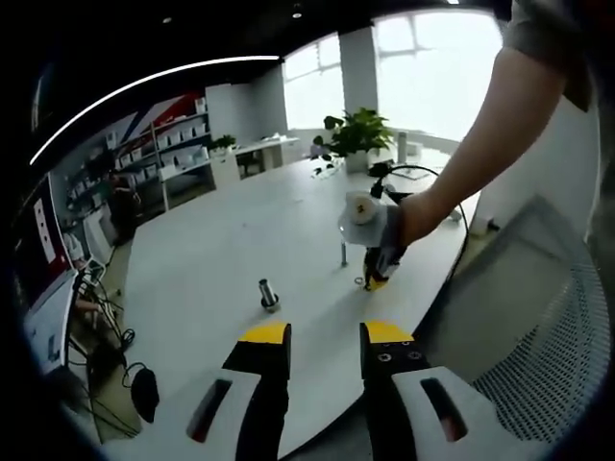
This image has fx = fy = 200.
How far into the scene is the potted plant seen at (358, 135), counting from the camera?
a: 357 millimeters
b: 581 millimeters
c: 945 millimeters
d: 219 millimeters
c

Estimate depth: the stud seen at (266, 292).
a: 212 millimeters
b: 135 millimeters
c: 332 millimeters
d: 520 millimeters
c

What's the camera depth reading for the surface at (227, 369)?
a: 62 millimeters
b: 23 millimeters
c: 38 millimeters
a

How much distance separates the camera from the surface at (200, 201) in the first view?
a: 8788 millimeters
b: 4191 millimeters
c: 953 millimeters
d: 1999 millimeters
c

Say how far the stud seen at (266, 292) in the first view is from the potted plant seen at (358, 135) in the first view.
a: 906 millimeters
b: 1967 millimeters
a

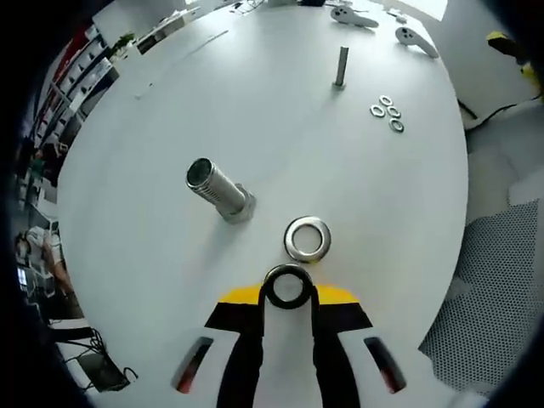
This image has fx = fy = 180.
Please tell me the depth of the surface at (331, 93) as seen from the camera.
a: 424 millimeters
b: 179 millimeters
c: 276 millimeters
b

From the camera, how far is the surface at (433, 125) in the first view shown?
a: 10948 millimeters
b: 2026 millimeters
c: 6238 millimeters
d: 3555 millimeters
b

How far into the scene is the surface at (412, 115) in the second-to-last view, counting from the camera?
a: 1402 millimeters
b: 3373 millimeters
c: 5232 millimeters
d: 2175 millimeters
d

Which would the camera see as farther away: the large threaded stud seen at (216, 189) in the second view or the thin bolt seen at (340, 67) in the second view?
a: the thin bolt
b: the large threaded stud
a

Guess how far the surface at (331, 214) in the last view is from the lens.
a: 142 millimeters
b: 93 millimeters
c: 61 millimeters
a

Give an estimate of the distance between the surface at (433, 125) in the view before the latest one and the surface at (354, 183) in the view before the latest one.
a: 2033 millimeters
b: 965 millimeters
a

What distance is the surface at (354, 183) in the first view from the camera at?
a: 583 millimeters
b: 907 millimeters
b

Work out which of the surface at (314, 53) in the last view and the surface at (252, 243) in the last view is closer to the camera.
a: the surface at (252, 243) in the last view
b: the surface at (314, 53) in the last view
a

